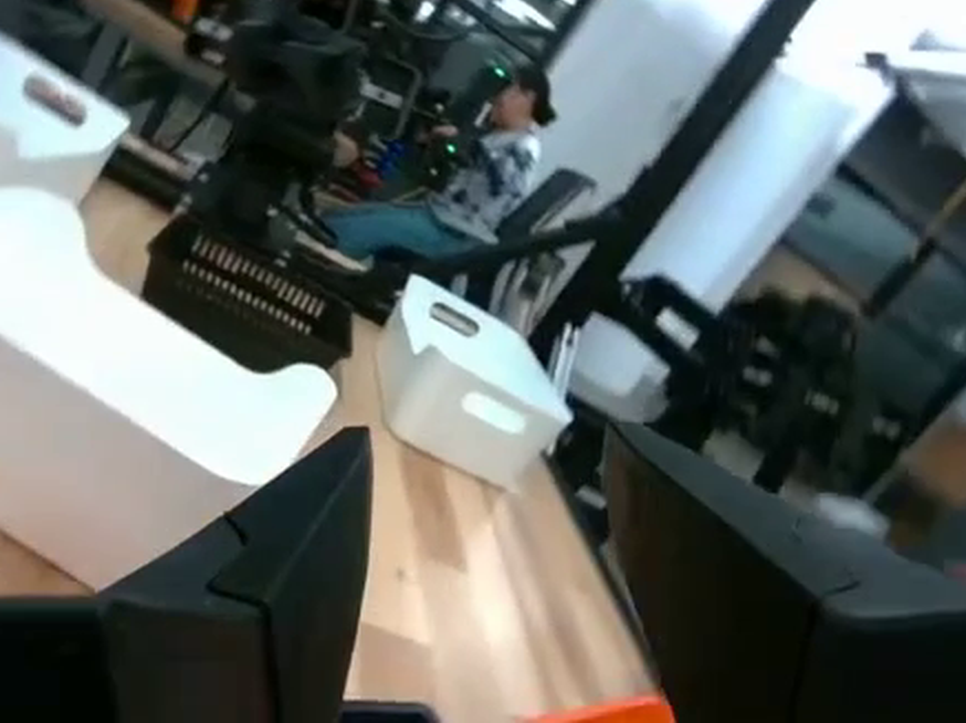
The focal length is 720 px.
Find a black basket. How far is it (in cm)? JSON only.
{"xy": [259, 312], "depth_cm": 53.3}
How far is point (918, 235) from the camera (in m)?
3.958
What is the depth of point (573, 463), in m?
0.954
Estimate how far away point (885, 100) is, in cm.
362.2
